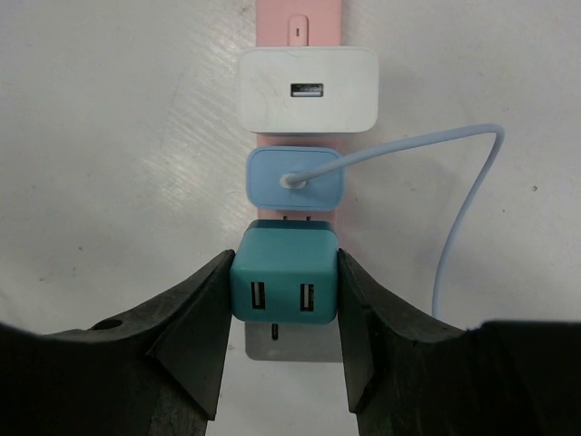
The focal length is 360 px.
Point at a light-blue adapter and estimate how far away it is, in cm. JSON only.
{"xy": [295, 180], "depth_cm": 15.1}
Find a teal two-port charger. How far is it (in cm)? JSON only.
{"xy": [285, 286], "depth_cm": 12.6}
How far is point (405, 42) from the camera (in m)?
0.206
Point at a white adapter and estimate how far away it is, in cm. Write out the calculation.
Pixel: (309, 89)
Opposite edges: (239, 90), (377, 90)
Size in the image = 377 - 239 = 138 px
Physical size ≈ 5.2 cm
Distance from the camera = focal length × physical size / size in the image = 360 × 5.2 / 138 = 13.6 cm
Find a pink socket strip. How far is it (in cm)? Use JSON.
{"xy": [300, 17], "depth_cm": 17.9}
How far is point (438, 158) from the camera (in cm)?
21.8
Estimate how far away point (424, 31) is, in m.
0.204
